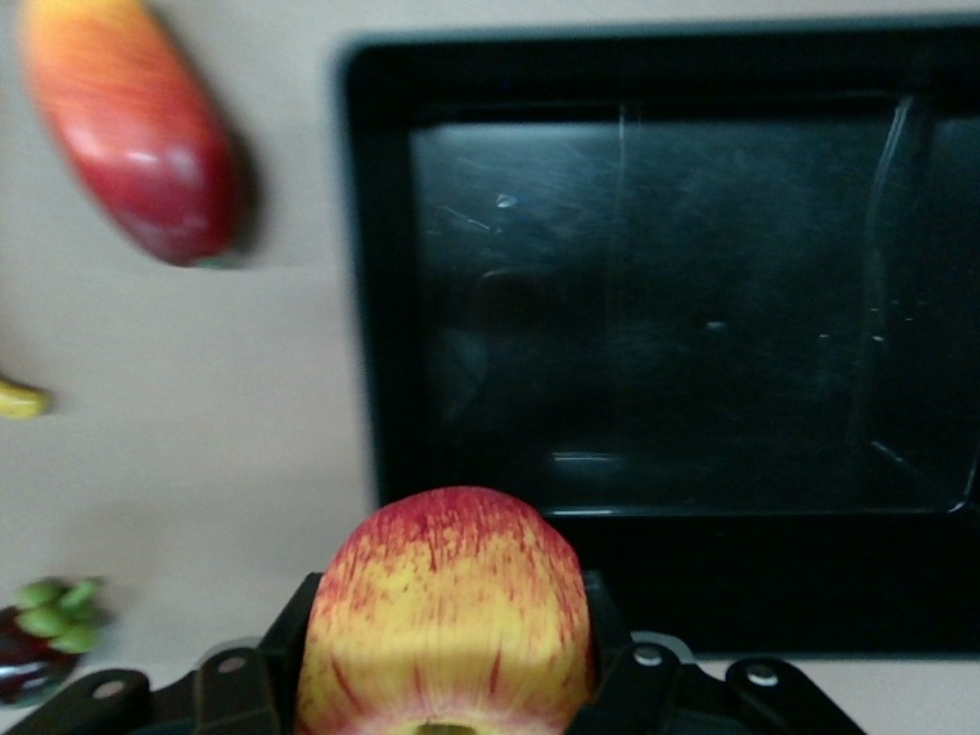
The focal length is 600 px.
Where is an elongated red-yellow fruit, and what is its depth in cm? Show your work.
Position in the image: (138, 138)
Endpoints: (67, 161), (202, 80)
Apparent size = √((202 - 67)² + (161 - 80)²) = 157 px
True size ≈ 6.4 cm
Depth = focal length · true size / apparent size = 600 · 6.4 / 157 = 24.5 cm
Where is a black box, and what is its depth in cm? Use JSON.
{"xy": [369, 307], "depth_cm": 21.4}
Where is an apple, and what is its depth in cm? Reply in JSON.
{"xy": [444, 597], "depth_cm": 12.4}
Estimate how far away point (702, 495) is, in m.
0.336
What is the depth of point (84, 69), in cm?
23.2
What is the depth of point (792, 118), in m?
0.273
